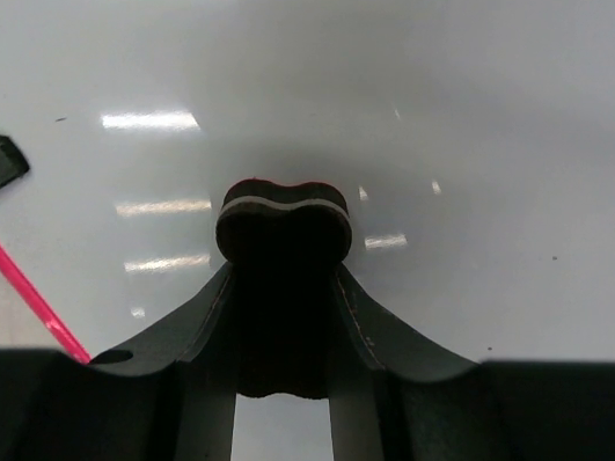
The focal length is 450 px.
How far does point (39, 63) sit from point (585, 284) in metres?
0.185

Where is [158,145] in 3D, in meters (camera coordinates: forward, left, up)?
(0.128, 0.043, 0.025)

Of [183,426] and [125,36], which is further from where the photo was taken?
[125,36]

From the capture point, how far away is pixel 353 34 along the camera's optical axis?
12.0 cm

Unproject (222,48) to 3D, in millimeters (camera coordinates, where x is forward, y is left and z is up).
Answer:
(119, 23, 49)

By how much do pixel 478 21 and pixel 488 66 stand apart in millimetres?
12

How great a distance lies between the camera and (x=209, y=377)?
0.081 metres

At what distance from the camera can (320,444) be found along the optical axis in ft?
0.597

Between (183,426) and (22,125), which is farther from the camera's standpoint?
(22,125)

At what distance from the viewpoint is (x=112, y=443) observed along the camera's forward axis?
46mm

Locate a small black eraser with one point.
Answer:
(284, 226)

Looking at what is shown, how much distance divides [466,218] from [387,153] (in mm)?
35

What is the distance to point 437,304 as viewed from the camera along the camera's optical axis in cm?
15.9

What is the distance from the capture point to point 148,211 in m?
0.136

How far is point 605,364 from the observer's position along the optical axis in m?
0.036

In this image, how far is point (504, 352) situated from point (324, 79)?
11.9 cm

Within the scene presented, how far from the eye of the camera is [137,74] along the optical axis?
11.9cm

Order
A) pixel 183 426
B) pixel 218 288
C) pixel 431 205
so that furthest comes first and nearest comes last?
pixel 431 205
pixel 218 288
pixel 183 426
